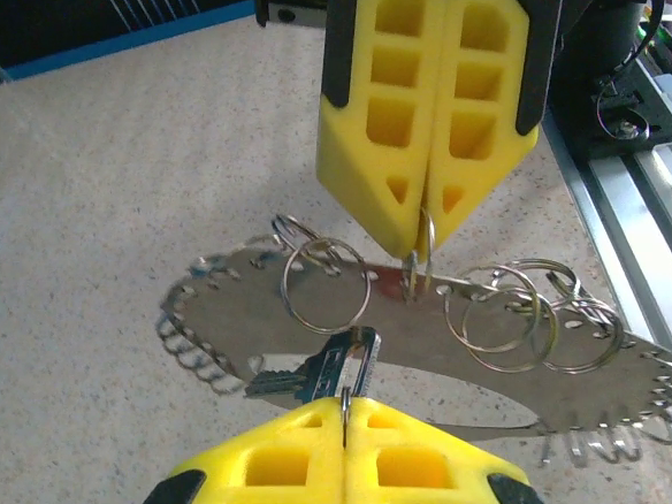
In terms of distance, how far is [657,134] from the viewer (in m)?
0.31

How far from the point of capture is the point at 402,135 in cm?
10.4

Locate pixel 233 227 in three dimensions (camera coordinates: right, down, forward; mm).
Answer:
(-85, -20, 371)

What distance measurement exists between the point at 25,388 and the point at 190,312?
0.28 m

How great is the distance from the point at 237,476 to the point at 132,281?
1.107ft

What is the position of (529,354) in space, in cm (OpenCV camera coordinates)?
(5.3, 2.8, 12.2)

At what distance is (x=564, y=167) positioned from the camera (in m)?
0.32

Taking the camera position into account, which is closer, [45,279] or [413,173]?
[413,173]

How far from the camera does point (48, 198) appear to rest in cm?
46.3

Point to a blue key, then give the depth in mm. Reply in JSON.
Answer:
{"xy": [317, 371], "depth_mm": 111}

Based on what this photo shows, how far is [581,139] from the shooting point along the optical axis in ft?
1.05

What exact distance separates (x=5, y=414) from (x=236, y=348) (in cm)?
29.0

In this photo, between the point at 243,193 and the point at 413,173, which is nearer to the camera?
the point at 413,173

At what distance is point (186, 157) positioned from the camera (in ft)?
1.45

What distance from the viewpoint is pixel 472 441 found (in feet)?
0.77

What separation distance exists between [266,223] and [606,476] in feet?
0.90

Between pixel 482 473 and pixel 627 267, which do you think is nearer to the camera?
pixel 482 473

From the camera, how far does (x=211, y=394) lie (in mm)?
290
